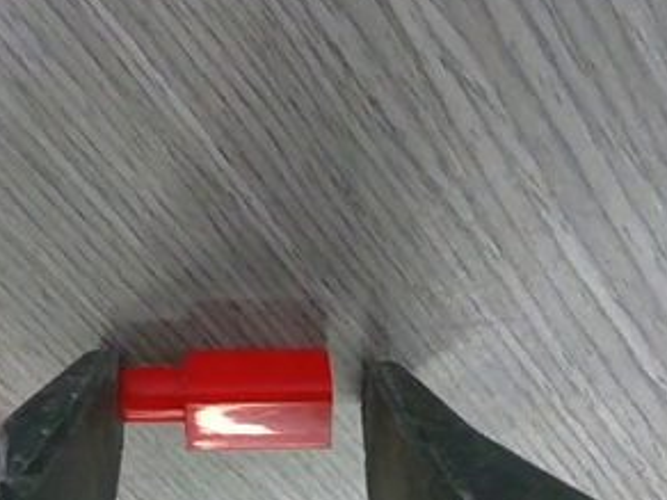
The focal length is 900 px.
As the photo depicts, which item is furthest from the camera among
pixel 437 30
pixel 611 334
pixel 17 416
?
pixel 611 334

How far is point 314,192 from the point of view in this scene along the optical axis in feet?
0.450

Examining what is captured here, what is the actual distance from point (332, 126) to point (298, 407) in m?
0.043

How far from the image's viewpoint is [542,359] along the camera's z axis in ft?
0.504

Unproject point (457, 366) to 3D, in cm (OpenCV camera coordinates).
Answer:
(2.1, 2.0, 15.3)

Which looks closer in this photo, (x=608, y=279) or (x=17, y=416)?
(x=17, y=416)

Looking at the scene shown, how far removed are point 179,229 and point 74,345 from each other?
2.8 centimetres

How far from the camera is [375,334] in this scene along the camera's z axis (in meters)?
0.149

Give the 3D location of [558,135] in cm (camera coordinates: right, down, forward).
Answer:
(3.3, -1.7, 13.7)

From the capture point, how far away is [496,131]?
0.445 ft

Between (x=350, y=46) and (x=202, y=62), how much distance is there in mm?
21

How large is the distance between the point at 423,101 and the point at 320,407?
0.049 meters

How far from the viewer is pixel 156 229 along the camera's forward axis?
0.137 metres

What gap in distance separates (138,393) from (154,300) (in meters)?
0.015

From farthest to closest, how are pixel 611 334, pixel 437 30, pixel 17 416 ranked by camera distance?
pixel 611 334, pixel 437 30, pixel 17 416

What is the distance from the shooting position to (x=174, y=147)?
13.2 centimetres

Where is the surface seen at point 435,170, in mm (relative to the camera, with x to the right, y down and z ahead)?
(15, -12, 137)

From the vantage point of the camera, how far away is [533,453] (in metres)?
0.162

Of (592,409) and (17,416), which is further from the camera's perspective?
(592,409)

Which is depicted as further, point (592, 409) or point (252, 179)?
point (592, 409)

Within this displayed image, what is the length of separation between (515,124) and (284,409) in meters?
0.055

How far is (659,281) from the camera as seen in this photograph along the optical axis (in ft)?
0.489

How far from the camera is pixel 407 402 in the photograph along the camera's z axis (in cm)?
11.9
